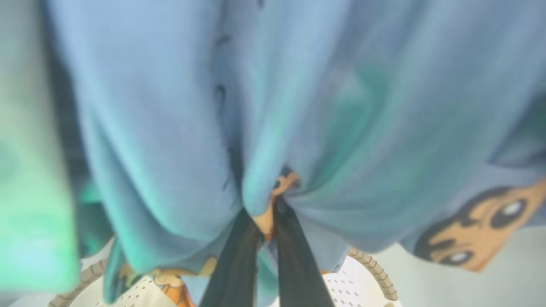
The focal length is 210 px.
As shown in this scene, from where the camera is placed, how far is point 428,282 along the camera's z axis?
344mm

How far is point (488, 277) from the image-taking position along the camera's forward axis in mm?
375
